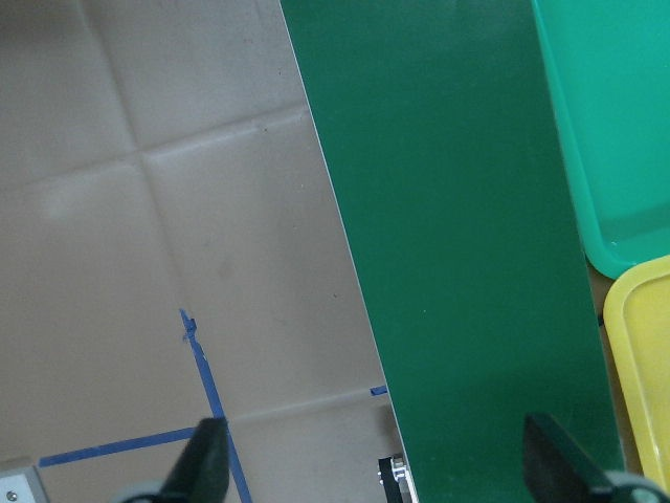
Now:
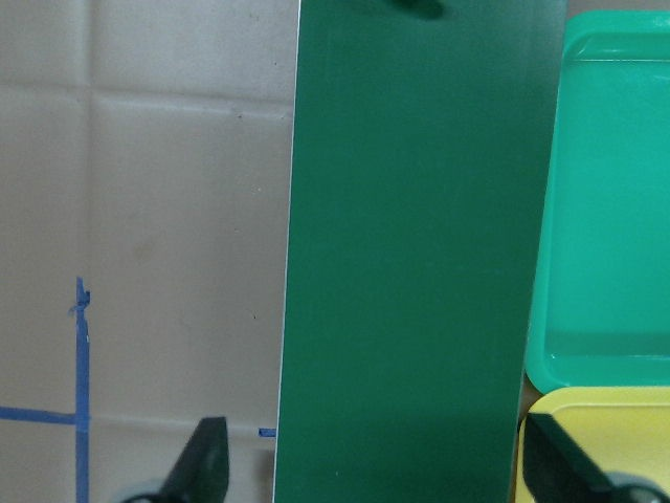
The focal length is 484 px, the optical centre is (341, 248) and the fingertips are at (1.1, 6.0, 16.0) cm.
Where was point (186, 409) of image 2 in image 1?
[304, 391]
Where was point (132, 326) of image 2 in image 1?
[237, 335]
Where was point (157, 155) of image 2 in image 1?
[210, 187]
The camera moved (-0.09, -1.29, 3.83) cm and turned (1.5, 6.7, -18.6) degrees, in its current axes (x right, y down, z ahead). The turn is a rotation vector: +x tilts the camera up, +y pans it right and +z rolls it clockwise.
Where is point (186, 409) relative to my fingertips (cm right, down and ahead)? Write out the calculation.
Match in image 1: (304, 391)
Lens distortion: small
With the camera's turn undone = (304, 391) rotated by (-1.5, -6.7, 18.6) degrees = (199, 379)
Parallax in y = 379 - 409 = -30 px
Pixels from centre = 379 - 248 = 131 px
Depth = (focal length * move down - pixels from centre * move ahead) / parallax = (484 * (-1.29) - 131 * 3.83) / (-30) = (-624.36 - 501.73) / (-30) = -1126.09 / (-30) = 37.5 cm
Right of the camera = (x - centre x) * depth / focal length = (186 - 341) * 37.5 / 484 = -12.0 cm
Down from the camera = (y - centre y) * depth / focal length = (409 - 248) * 37.5 / 484 = 12.5 cm
Offset = (right, down, depth) - fingertips = (-12.0, 12.5, 37.5) - (1.1, 6.0, 16.0) = (-13.1, 6.5, 21.5) cm
Between the fingers? no
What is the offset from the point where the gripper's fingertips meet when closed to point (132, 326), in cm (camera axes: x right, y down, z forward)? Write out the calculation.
Match in image 1: (237, 335)
Lens distortion: small
With the camera's turn undone = (237, 335) rotated by (-1.5, -6.7, 18.6) degrees = (151, 303)
Parallax in y = 303 - 326 = -23 px
Pixels from centre = 303 - 248 = 55 px
Depth = (focal length * move down - pixels from centre * move ahead) / parallax = (484 * (-1.29) - 55 * 3.83) / (-23) = (-624.36 - 210.65) / (-23) = -835.01 / (-23) = 36.3 cm
Right of the camera = (x - centre x) * depth / focal length = (132 - 341) * 36.3 / 484 = -15.7 cm
Down from the camera = (y - centre y) * depth / focal length = (326 - 248) * 36.3 / 484 = 5.8 cm
Offset = (right, down, depth) - fingertips = (-15.7, 5.8, 36.3) - (1.1, 6.0, 16.0) = (-16.8, -0.2, 20.3) cm
Between the fingers? no
